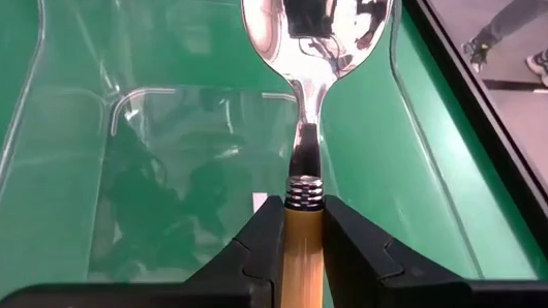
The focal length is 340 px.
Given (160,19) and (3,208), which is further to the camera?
(160,19)

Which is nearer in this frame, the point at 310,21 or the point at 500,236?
the point at 310,21

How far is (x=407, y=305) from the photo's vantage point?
0.052m

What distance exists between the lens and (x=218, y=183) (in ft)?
0.707

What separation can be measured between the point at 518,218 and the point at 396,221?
0.107 metres

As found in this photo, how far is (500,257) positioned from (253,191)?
0.181 m

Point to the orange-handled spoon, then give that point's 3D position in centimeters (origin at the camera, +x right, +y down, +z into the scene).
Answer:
(307, 128), at (1.0, -0.7, 9.9)

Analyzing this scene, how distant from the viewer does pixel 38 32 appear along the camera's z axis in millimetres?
249

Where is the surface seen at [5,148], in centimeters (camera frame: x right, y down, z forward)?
(-15.8, -0.3, 19.8)

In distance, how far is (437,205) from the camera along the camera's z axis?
245mm

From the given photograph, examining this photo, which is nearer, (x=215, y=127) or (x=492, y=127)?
(x=215, y=127)

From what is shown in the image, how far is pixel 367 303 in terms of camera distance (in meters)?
0.067

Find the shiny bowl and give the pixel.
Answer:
[317, 16]

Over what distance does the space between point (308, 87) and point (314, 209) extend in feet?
0.115

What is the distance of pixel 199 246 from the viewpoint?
0.631 feet

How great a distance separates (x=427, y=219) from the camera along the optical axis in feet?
0.776

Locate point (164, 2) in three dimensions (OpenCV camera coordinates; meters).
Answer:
(-0.095, -0.132, 0.294)

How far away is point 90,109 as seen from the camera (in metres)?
0.224

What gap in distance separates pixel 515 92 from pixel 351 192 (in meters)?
1.999
